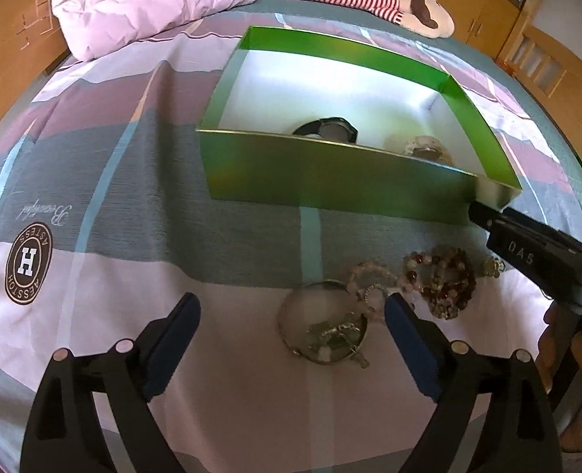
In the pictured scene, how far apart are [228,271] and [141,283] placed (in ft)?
0.212

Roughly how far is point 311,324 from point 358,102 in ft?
0.875

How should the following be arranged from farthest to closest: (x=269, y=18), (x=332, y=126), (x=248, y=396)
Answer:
(x=269, y=18) > (x=332, y=126) > (x=248, y=396)

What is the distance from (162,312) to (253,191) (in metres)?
0.107

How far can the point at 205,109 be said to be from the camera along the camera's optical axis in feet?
0.444

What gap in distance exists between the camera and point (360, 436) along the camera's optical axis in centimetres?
12.7

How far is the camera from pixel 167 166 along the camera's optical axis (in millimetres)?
193

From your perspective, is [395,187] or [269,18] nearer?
[395,187]

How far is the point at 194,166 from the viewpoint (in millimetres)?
203

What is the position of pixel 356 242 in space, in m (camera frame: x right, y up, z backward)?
(0.051, -0.005, -0.192)

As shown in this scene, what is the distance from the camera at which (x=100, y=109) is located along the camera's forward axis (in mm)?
226

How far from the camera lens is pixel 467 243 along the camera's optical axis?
0.685 ft

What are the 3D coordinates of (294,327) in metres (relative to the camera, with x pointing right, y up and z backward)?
(0.002, -0.059, -0.158)

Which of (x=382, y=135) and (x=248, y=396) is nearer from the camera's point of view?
(x=248, y=396)

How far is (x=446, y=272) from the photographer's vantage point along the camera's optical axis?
0.190 metres

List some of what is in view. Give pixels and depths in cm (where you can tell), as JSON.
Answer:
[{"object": "pink pillow", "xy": [151, 1]}, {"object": "pale bead bracelet", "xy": [369, 281]}, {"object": "beige watch", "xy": [424, 149], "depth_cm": 21.1}, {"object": "black watch", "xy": [326, 127], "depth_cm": 21.7}, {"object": "charm chain", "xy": [324, 327]}, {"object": "green box", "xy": [332, 179], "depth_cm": 16.6}]

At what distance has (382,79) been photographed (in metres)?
0.270

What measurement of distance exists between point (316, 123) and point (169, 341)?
20.8 centimetres
